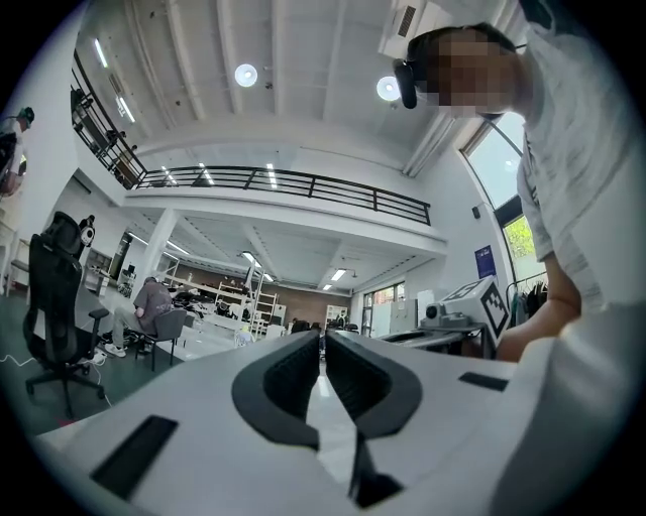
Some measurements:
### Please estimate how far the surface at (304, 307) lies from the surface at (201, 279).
My estimate is 524.7 cm.

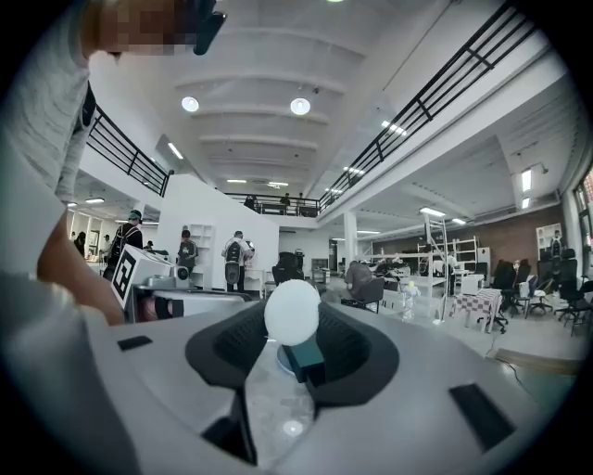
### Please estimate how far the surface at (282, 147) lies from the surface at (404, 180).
My estimate is 568.8 cm.

